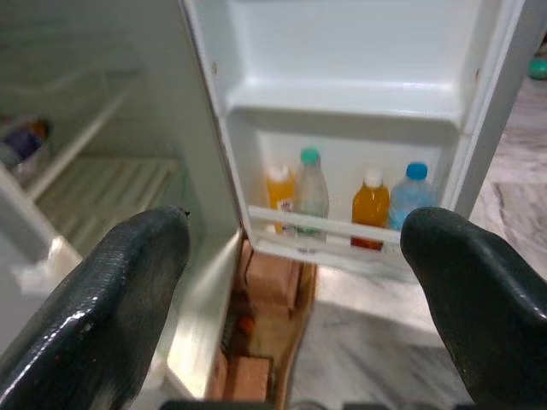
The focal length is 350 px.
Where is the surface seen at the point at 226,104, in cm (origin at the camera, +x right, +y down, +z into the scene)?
(-7.1, -14.9, 50.8)

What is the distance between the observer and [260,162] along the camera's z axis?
0.631 m

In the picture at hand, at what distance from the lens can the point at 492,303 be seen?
67mm

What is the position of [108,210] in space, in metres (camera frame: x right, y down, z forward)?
(-0.264, 0.007, 0.548)

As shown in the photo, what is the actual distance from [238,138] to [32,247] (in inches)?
14.73

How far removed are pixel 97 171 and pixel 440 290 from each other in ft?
2.125

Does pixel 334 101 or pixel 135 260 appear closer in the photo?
pixel 135 260

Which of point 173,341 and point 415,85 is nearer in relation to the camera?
point 415,85

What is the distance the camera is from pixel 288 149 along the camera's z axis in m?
0.594

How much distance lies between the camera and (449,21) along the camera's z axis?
0.390 meters

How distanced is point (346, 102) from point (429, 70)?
0.357 feet

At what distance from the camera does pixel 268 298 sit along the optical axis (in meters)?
0.819

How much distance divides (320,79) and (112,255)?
47.5 cm

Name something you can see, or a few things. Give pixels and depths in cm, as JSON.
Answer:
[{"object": "blue cap", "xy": [416, 171], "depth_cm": 50.0}, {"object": "white cap", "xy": [373, 178], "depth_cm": 54.1}, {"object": "pale cap", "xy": [279, 172], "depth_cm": 60.6}, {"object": "green cap", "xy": [309, 155], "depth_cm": 56.1}]

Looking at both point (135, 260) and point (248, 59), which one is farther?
point (248, 59)

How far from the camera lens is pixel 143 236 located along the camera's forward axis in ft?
0.247

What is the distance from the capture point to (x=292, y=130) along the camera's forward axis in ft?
1.852

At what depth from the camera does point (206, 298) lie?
2.191ft
